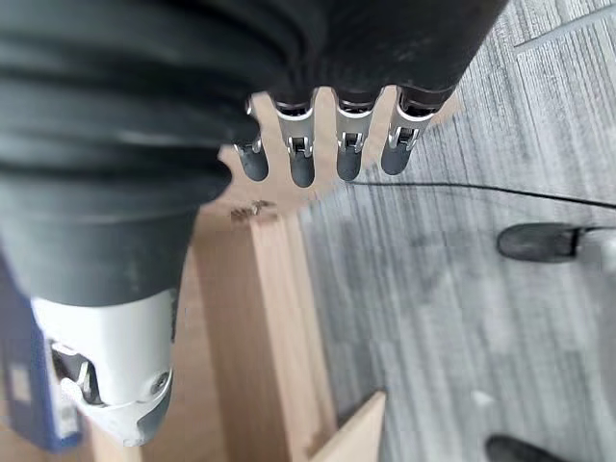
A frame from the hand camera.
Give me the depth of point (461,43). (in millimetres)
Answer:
63 millimetres
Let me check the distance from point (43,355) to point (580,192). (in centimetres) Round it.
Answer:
82 centimetres
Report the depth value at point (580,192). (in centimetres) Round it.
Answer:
49 centimetres
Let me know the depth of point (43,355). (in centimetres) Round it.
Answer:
39 centimetres
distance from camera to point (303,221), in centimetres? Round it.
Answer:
78 centimetres
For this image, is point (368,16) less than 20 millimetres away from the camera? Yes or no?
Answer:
no
